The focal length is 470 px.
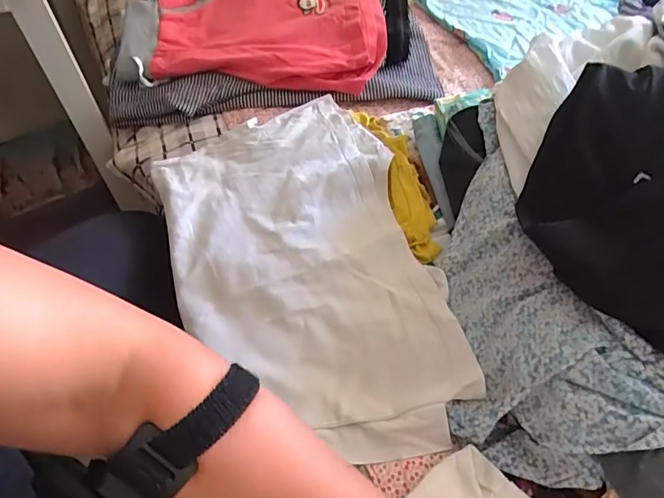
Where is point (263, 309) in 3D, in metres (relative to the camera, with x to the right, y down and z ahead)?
(-0.072, 0.063, 0.493)

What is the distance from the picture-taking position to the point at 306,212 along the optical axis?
21.48 inches

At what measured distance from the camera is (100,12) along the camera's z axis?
2.591 ft

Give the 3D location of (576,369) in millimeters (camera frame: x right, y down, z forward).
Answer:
(178, 88, 344)

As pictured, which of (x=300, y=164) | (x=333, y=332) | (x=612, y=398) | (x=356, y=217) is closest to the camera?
(x=612, y=398)

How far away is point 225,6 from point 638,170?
2.041 ft

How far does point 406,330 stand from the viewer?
17.44 inches

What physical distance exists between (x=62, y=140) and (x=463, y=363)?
36.20 inches

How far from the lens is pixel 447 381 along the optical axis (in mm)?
413

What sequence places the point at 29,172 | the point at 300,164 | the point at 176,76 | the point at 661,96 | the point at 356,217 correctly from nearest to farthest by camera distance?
1. the point at 661,96
2. the point at 356,217
3. the point at 300,164
4. the point at 176,76
5. the point at 29,172

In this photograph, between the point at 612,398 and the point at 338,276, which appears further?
the point at 338,276

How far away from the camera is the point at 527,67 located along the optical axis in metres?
0.475

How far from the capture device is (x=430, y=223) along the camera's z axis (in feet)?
1.746

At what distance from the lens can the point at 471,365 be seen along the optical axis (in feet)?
1.356

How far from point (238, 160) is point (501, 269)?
356mm

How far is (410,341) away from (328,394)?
0.298 ft

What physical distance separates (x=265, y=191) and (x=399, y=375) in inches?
10.83

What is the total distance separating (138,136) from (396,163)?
36.3 cm

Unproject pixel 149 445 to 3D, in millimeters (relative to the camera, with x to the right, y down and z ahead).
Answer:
(-90, 96, 230)

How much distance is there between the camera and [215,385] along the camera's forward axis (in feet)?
0.816

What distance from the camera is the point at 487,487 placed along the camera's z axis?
0.367 metres

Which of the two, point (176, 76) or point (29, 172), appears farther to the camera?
point (29, 172)

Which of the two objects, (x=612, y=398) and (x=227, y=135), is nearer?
(x=612, y=398)
